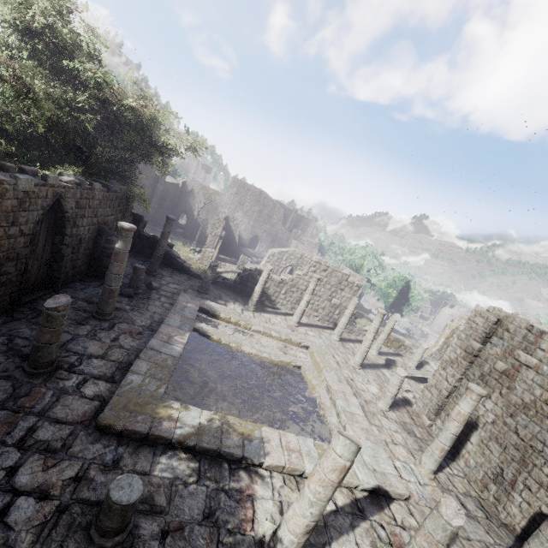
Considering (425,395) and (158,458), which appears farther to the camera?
(425,395)

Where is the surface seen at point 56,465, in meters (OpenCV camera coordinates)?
(-4.61, 4.05, 5.79)

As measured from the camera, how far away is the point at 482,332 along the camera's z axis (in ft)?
42.7

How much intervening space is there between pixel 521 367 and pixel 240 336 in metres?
12.8

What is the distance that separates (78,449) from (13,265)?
627 cm

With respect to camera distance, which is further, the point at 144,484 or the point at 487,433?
the point at 487,433

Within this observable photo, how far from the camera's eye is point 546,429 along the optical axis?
10016 mm

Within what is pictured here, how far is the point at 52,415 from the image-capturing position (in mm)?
6723

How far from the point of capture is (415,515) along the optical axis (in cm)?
848

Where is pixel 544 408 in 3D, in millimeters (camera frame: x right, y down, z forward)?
(10144, 5064, 10289)

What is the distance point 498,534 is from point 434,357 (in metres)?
17.6

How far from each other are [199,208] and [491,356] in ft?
150

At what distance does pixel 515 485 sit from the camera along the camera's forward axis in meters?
10.2

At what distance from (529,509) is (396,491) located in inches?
214

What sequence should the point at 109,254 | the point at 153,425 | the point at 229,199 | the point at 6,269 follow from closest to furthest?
the point at 153,425 < the point at 6,269 < the point at 109,254 < the point at 229,199

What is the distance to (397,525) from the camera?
7.91 meters

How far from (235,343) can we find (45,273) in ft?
28.8

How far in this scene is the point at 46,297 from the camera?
10.9 metres

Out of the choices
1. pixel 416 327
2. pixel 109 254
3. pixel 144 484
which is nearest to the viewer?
pixel 144 484

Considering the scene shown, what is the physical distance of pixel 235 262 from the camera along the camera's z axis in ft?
134

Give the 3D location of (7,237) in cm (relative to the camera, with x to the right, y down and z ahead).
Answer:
(-783, -107, 805)

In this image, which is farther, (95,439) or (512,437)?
(512,437)

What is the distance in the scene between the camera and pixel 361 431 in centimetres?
1078
